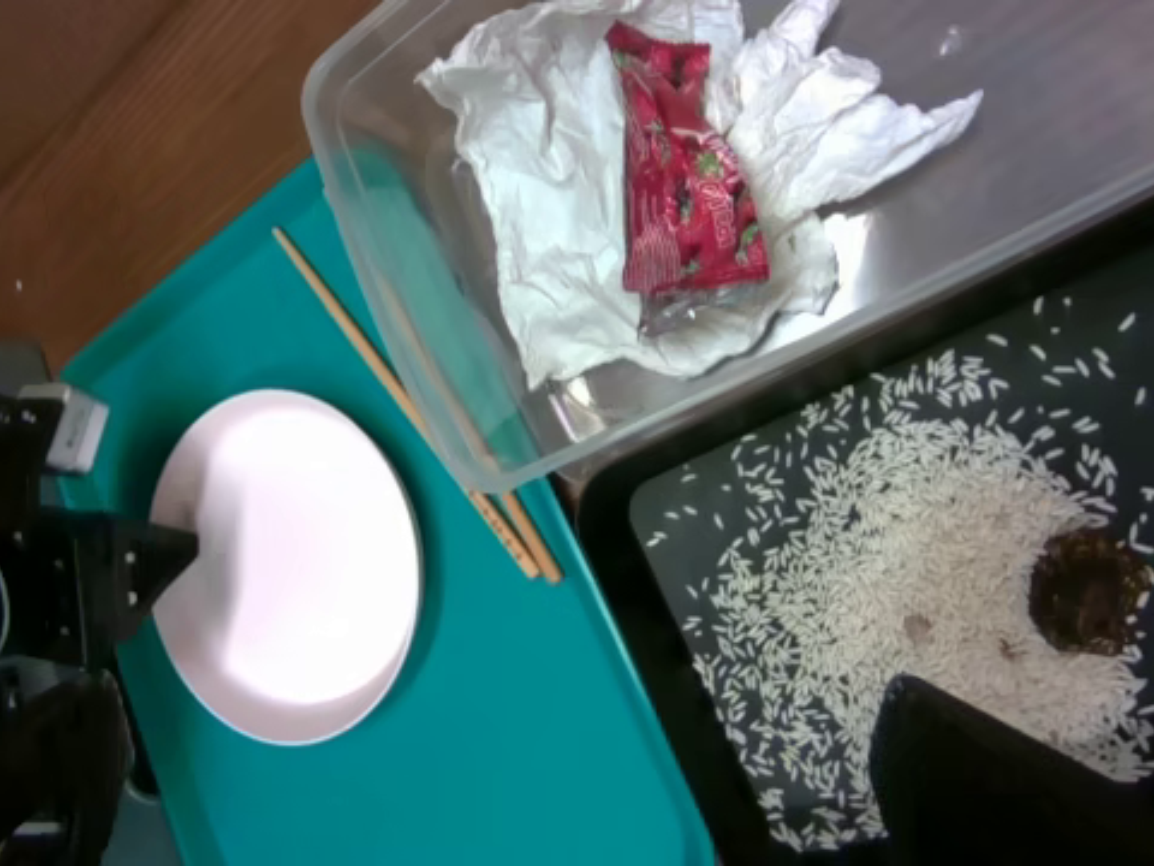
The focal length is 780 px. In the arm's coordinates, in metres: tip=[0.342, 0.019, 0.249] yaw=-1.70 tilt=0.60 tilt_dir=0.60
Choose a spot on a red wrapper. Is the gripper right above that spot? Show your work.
Red wrapper: at (691, 215)
Going straight down, the gripper lands at: (751, 520)
Error right in the image ~ -0.016 m
Error up in the image ~ 0.117 m
Image right, in the arm's axes = (cos(yaw), sin(yaw)) = (cos(-1.70), sin(-1.70)) = (-0.129, -0.992)
Image up, in the arm's axes = (-sin(yaw), cos(yaw)) = (0.992, -0.129)
Move = error right * image right + error up * image up = -0.016 * (-0.129, -0.992) + 0.117 * (0.992, -0.129) = (0.118, 0.001) m
New position = tip + move = (0.342, 0.019) + (0.118, 0.001) = (0.460, 0.020) m
Length of the move = sqrt(0.118**2 + 0.001**2) = 0.118 m
Lined up (within 0.02 m)? 0.118 >= 0.02, so no
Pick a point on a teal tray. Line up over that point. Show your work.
Teal tray: at (506, 766)
Going straight down, the gripper lands at: (751, 520)
Error right in the image ~ -0.111 m
Error up in the image ~ -0.123 m
Image right, in the arm's axes = (cos(yaw), sin(yaw)) = (cos(-1.70), sin(-1.70)) = (-0.129, -0.992)
Image up, in the arm's axes = (-sin(yaw), cos(yaw)) = (0.992, -0.129)
Move = error right * image right + error up * image up = -0.111 * (-0.129, -0.992) + (-0.123) * (0.992, -0.129) = (-0.108, 0.126) m
New position = tip + move = (0.342, 0.019) + (-0.108, 0.126) = (0.234, 0.145) m
Length of the move = sqrt((-0.108)**2 + 0.126**2) = 0.166 m
Already lined up (within 0.02 m)? 0.166 >= 0.02, so no
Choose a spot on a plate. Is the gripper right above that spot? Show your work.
Plate: at (287, 614)
Going straight down, the gripper lands at: (751, 520)
Error right in the image ~ -0.245 m
Error up in the image ~ -0.065 m
Image right, in the arm's axes = (cos(yaw), sin(yaw)) = (cos(-1.70), sin(-1.70)) = (-0.129, -0.992)
Image up, in the arm's axes = (-sin(yaw), cos(yaw)) = (0.992, -0.129)
Move = error right * image right + error up * image up = -0.245 * (-0.129, -0.992) + (-0.065) * (0.992, -0.129) = (-0.033, 0.251) m
New position = tip + move = (0.342, 0.019) + (-0.033, 0.251) = (0.309, 0.270) m
Length of the move = sqrt((-0.033)**2 + 0.251**2) = 0.253 m
Lined up (within 0.02 m)? 0.253 >= 0.02, so no
